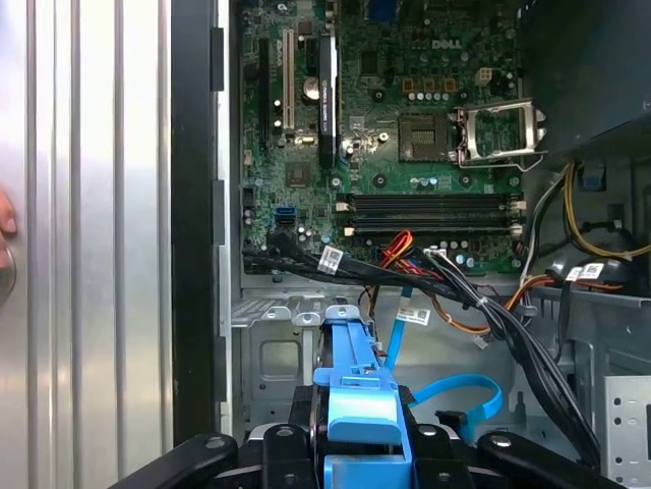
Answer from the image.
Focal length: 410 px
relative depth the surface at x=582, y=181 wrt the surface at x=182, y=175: 0.17 m
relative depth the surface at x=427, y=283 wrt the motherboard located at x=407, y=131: -0.06 m
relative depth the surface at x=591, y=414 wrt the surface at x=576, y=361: -0.08 m
